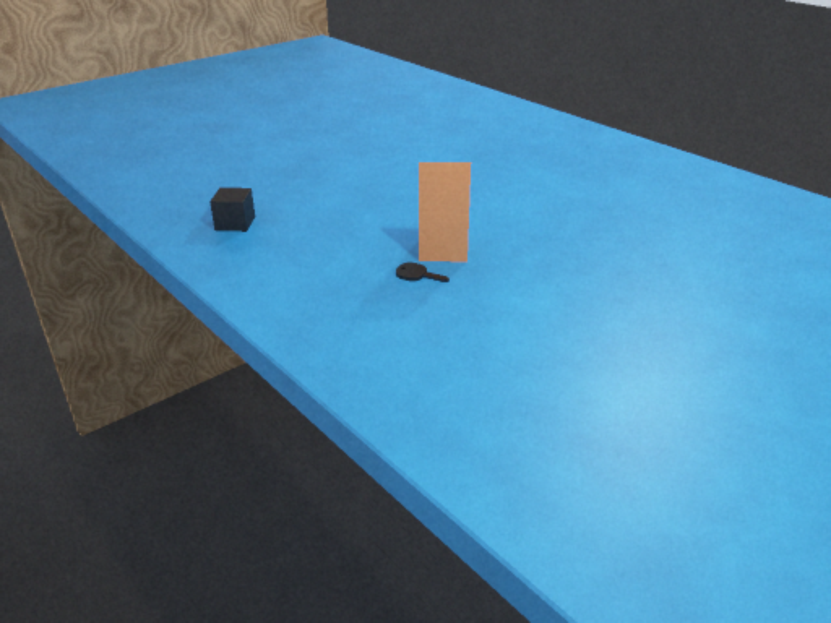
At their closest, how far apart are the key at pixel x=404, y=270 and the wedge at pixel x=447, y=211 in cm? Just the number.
0.9
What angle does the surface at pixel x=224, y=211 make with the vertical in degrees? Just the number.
0
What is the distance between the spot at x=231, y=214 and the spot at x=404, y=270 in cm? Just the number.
18.8
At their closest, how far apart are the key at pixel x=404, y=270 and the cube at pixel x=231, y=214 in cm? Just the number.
16.7
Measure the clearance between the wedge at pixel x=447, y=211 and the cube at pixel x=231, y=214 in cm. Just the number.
16.9
